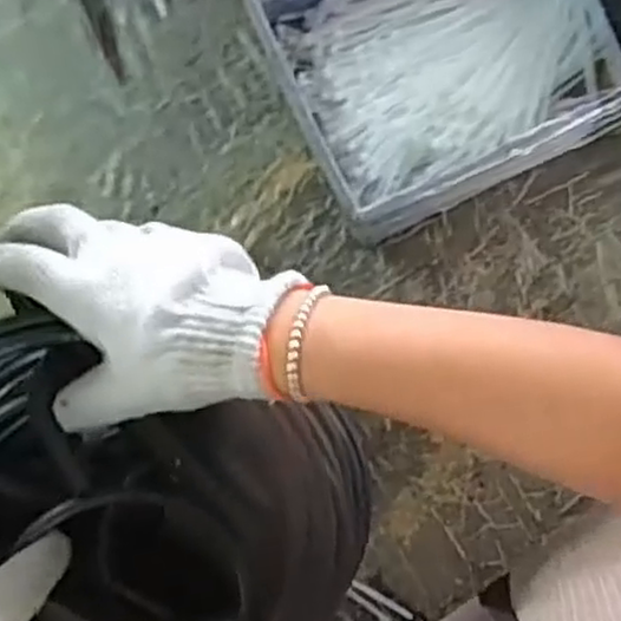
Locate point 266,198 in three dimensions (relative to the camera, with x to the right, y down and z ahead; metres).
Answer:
(-0.029, -0.081, 0.632)

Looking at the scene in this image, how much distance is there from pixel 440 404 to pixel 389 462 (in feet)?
0.831

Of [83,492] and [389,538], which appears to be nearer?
[83,492]

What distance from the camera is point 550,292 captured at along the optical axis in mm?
603

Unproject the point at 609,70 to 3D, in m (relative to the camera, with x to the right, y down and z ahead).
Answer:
(0.225, -0.179, 0.609)

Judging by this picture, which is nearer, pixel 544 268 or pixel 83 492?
pixel 83 492

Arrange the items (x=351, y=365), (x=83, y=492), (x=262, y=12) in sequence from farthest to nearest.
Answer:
(x=262, y=12) > (x=83, y=492) > (x=351, y=365)

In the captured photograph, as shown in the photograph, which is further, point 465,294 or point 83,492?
point 465,294

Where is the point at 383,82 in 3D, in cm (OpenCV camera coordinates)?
(5.5, -16.3, 60.8)

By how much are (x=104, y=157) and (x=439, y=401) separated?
0.384 metres

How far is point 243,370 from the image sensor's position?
1.241ft

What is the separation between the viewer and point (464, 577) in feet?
1.906

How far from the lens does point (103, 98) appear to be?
653 mm

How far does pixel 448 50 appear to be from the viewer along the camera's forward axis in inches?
23.86

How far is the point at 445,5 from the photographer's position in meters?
0.615

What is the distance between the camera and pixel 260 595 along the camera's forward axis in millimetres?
454

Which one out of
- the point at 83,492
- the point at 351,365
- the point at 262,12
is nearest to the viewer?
the point at 351,365

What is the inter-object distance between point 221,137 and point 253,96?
1.55 inches

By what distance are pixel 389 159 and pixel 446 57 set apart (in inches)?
3.44

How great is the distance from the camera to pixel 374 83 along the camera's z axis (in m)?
0.609

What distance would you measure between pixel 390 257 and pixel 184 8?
9.58 inches

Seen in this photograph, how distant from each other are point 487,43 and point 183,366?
14.11 inches

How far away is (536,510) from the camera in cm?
58.2
